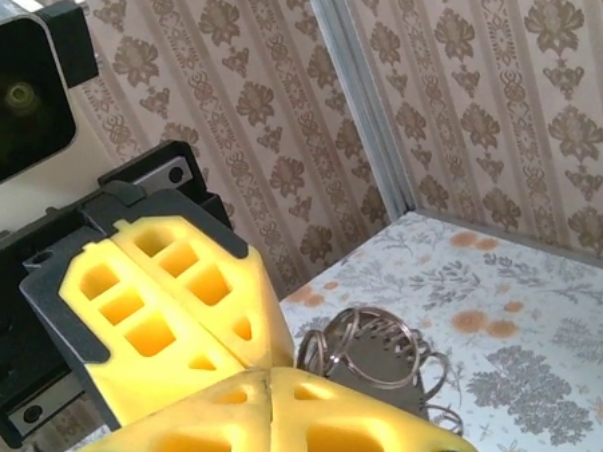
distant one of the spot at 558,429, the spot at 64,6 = The spot at 558,429.
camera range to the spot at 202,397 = 8.0 centimetres.
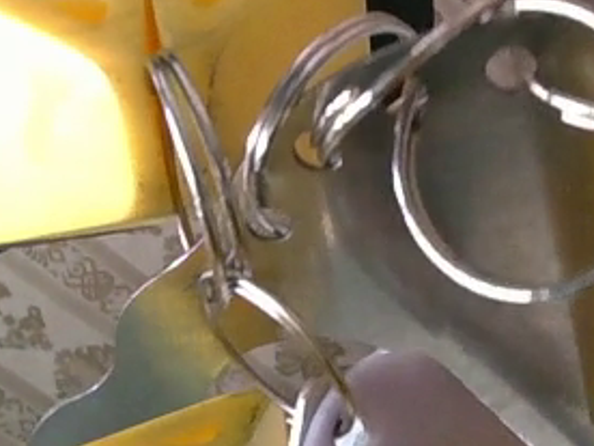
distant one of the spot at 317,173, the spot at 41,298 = The spot at 41,298.
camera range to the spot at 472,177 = 8.2 centimetres.
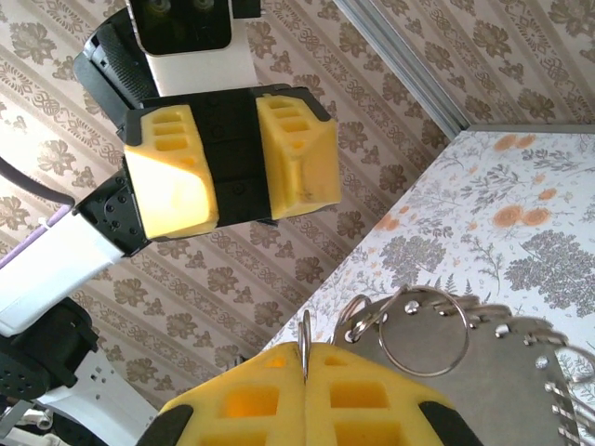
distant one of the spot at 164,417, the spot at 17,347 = The spot at 17,347.
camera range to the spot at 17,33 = 61.8 centimetres.
